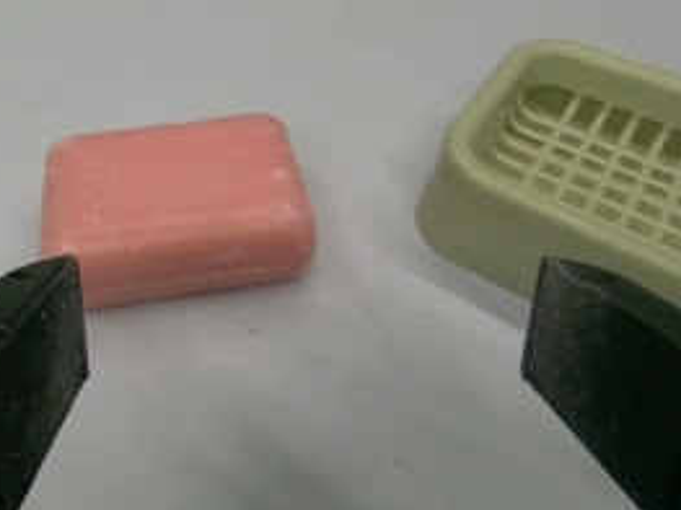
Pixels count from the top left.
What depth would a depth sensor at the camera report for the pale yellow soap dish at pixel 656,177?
200 mm
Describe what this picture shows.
A pink bar of soap and a pale green soap dish with a grid bottom sit on a whitish surface, with two black gripper fingers at the lower left and right edges.
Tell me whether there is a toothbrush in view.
No, there is no toothbrush in view.
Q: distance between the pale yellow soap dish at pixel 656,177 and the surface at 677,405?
146 mm
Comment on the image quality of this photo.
The image is slightly soft and grainy, with muted colours.
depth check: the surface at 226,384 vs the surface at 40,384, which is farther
the surface at 226,384
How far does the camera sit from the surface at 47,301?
77 mm
